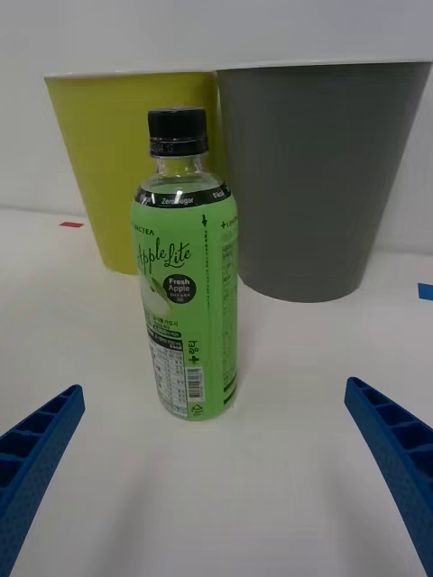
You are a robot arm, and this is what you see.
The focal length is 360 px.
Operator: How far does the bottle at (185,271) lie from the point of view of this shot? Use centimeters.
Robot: Around 19.5 cm.
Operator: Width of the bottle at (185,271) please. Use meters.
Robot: About 0.060 m across.
